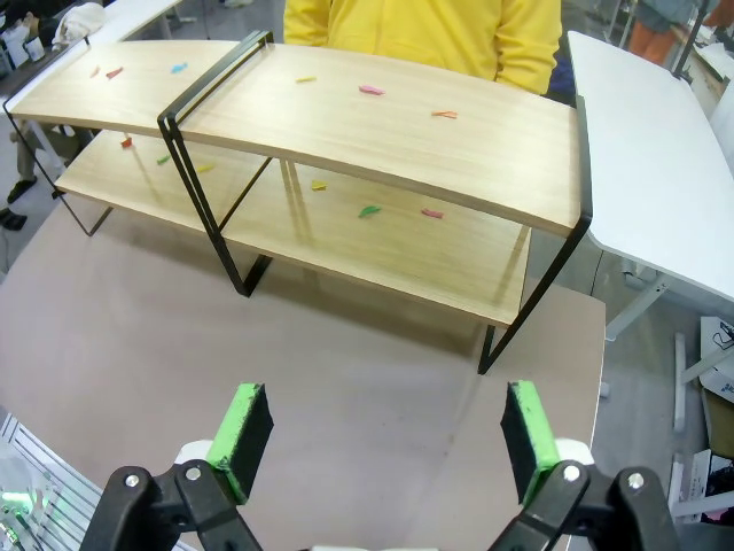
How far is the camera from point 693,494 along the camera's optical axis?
99.0 centimetres

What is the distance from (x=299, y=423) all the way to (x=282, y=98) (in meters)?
0.428

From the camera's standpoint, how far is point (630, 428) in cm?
122.4

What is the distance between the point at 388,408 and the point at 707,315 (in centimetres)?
176.5

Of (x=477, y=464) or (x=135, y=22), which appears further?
(x=135, y=22)

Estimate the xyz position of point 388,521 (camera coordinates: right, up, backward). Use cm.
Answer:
(2.7, -32.1, -49.6)

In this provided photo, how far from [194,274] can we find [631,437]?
4.823ft

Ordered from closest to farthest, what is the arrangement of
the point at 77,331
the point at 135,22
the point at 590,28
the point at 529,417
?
the point at 529,417 → the point at 77,331 → the point at 135,22 → the point at 590,28

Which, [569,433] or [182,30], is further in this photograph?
[182,30]

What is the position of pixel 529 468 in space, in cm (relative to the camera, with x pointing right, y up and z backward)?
(4.7, -5.4, -10.6)

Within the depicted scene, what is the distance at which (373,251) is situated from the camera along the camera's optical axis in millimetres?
520

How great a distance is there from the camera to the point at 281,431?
1.834 ft

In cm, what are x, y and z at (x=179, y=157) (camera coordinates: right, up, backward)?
(-20.7, 13.8, -41.0)

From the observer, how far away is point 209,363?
1.996 ft

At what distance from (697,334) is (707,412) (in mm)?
415

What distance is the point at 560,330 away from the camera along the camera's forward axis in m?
0.645

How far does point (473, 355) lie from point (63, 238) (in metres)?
0.868

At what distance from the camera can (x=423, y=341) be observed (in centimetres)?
63.5

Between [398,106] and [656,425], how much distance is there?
1.513m

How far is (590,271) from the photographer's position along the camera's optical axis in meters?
1.536

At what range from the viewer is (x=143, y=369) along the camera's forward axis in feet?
1.964

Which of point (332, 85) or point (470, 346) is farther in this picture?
point (470, 346)

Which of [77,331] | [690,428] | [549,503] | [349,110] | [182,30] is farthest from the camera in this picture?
[182,30]
